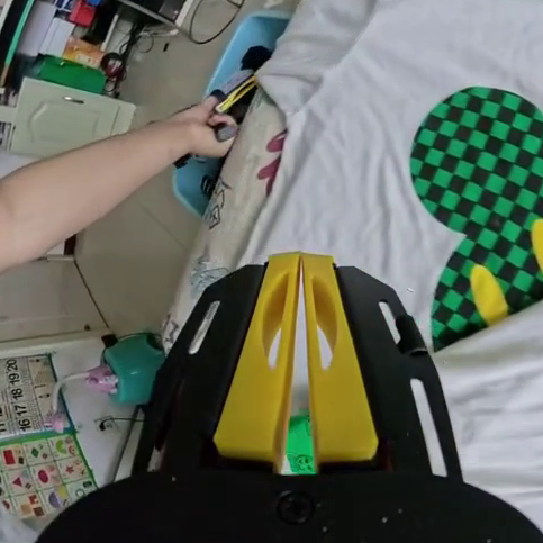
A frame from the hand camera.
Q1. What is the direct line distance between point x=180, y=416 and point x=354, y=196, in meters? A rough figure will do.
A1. Best guess: 0.22 m.

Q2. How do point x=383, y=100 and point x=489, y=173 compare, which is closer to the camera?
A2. Point x=489, y=173 is in front.

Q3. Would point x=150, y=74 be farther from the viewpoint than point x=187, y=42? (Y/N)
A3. Y

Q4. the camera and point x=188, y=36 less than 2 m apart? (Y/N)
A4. Y

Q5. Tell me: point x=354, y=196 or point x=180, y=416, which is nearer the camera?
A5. It's point x=180, y=416.

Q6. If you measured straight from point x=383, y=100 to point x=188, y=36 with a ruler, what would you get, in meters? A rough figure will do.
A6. Best guess: 1.34 m.

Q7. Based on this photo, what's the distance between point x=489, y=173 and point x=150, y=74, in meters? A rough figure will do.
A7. approx 1.64 m

